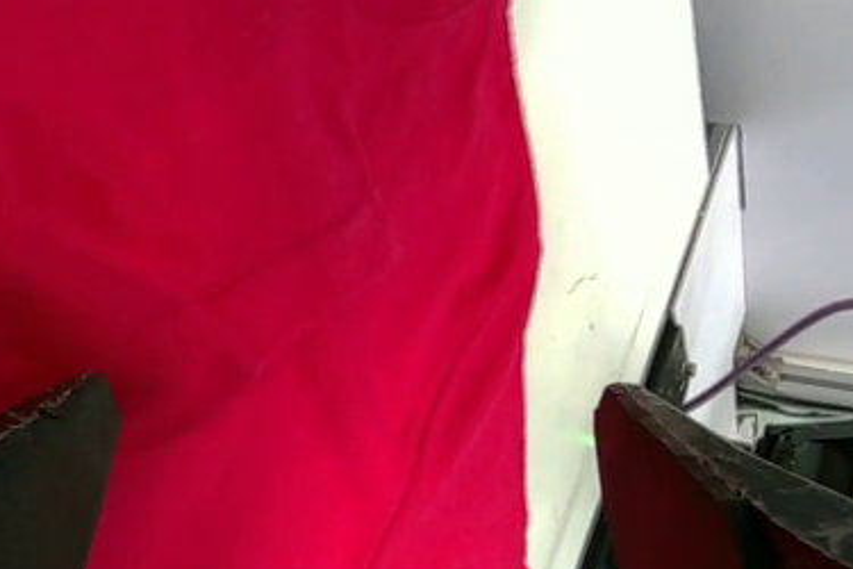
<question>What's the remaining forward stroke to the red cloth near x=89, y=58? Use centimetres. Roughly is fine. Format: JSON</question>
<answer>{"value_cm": 5}</answer>
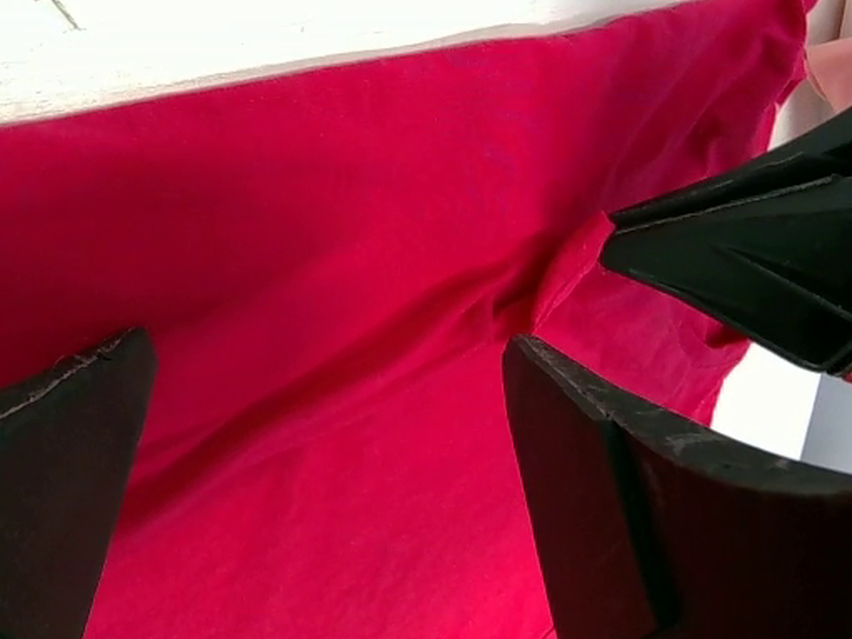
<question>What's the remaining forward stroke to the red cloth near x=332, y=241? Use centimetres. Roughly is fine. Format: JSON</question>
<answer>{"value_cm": 4}</answer>
